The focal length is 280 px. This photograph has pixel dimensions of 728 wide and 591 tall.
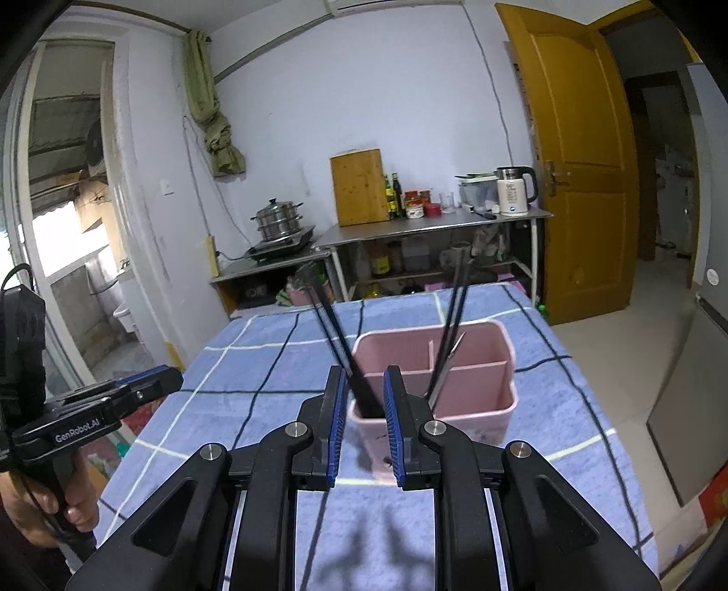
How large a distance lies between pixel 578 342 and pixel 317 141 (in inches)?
76.04

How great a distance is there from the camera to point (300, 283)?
142.4cm

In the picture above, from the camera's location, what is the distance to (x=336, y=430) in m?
0.080

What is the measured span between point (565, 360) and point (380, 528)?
340mm

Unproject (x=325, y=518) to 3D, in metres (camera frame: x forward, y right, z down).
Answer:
(0.233, -0.039, 0.225)

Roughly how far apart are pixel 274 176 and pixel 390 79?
957 mm

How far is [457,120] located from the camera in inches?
51.79

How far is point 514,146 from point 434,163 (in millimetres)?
543

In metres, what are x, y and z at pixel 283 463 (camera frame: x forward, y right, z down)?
(0.062, -0.020, 0.041)

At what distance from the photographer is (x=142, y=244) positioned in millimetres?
1024

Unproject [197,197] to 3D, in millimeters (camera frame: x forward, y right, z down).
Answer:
(1326, -946, -625)

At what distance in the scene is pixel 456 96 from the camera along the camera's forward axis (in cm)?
124.4

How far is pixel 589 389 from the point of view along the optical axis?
27.2 centimetres

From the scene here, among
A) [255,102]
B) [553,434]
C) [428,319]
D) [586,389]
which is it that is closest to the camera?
[553,434]

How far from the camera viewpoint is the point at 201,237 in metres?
1.353

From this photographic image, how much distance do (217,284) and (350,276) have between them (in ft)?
2.511

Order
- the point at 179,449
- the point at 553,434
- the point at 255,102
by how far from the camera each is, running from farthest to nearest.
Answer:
the point at 255,102
the point at 179,449
the point at 553,434

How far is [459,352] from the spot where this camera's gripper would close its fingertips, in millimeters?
181

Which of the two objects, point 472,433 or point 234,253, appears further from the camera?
point 234,253

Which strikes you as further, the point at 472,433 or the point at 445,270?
the point at 445,270

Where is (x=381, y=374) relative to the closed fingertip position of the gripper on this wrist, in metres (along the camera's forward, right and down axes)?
(0.129, 0.018, 0.028)

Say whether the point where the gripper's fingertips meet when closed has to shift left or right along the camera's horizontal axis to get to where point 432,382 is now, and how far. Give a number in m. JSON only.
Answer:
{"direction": "right", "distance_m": 0.061}

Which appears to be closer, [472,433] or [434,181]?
[472,433]

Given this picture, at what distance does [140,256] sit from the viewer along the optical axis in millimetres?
1055

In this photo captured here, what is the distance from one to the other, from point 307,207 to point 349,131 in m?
0.554

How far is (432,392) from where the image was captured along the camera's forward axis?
0.776ft

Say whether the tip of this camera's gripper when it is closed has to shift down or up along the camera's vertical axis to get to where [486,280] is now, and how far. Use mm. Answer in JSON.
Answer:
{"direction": "up", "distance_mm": 169}
